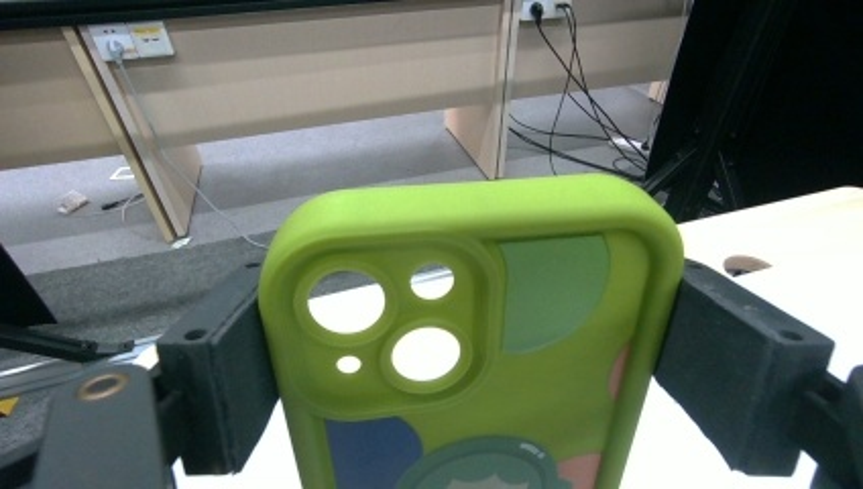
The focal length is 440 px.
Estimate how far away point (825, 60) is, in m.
1.040
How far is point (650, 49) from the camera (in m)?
1.642
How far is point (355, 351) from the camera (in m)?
0.072
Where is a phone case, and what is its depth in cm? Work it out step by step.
Pixel: (477, 390)
Opposite edges: (267, 332), (662, 332)
Size in pixels = 662 - 267 = 395 px
Physical size ≈ 6.7 cm
Depth = focal length · physical size / size in pixels = 440 · 6.7 / 395 = 7.5 cm
